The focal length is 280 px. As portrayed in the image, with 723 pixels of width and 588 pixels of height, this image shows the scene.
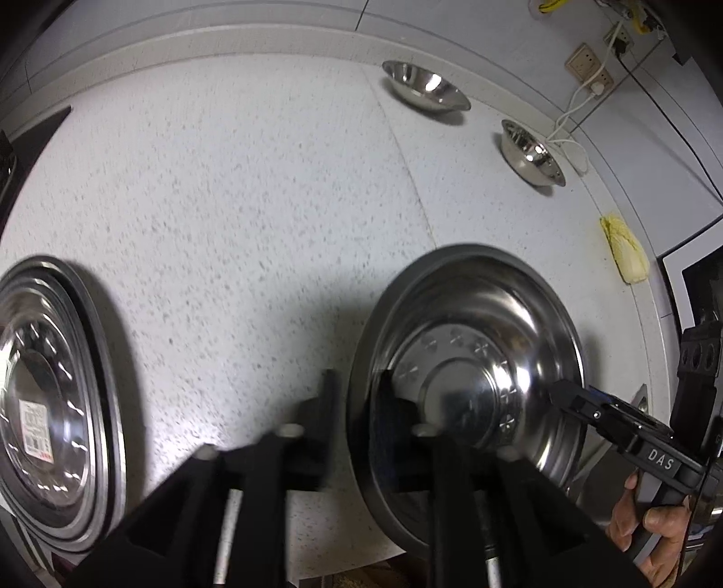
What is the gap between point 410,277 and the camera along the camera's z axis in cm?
12.4

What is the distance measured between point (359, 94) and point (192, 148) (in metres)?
0.202

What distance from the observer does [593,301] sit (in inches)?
10.70

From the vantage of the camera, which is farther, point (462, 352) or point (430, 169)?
point (430, 169)

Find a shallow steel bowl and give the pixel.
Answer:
(425, 91)

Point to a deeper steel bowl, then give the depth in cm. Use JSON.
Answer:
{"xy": [532, 151], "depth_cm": 31.0}

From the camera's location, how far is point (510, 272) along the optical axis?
0.513ft

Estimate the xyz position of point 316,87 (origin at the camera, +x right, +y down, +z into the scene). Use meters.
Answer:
(-0.047, -0.245, 0.243)

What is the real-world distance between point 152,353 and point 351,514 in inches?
5.61

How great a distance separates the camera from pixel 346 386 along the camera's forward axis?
0.487 ft

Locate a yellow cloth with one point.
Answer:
(626,248)

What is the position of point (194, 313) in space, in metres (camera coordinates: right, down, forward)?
(-0.091, 0.005, 0.137)

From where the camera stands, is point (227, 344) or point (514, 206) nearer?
point (227, 344)

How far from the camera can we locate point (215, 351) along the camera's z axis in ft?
0.439

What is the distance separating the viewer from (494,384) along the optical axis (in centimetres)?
16.8

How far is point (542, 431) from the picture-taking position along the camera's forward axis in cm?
14.9

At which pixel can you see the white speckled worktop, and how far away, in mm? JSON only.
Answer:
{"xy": [225, 203], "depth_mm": 164}

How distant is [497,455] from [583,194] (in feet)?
2.057

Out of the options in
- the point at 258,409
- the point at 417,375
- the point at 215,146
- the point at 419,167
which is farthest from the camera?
the point at 419,167

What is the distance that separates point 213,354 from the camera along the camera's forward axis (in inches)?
5.23

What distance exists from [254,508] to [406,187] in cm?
23.1
